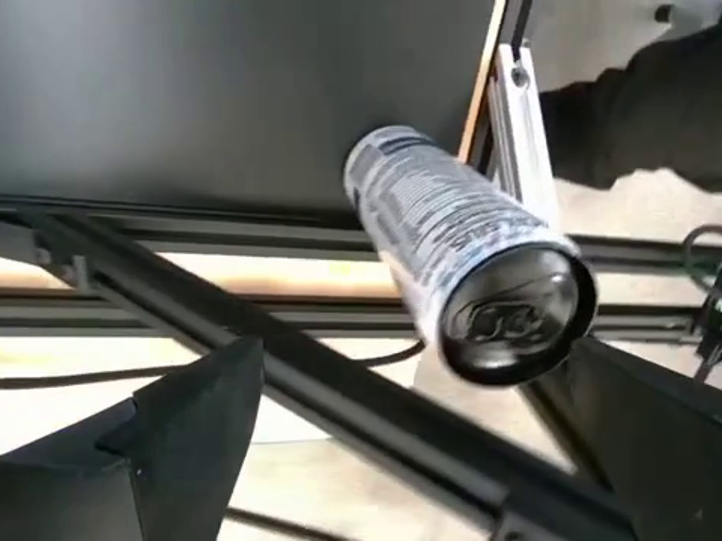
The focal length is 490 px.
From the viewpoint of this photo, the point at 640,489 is 79 millimeters away.
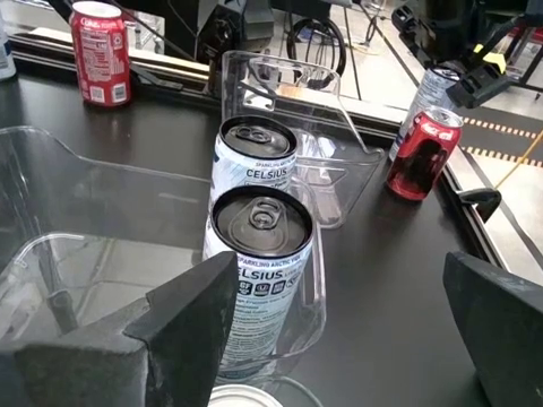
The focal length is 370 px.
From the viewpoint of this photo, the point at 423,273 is 415 millimeters away.
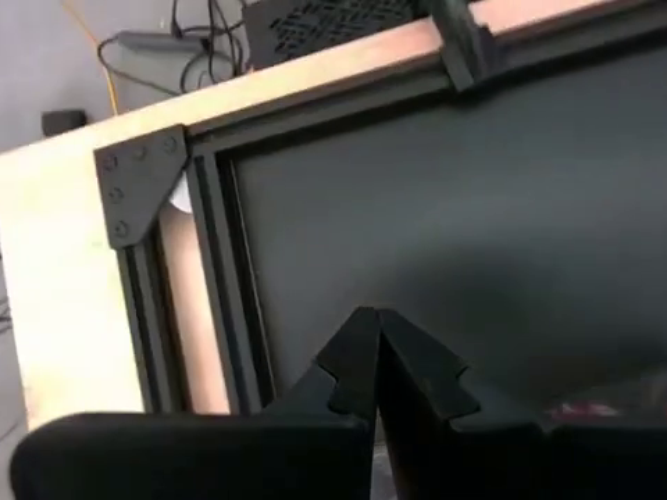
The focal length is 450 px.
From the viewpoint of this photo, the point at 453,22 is 212 millimeters away.
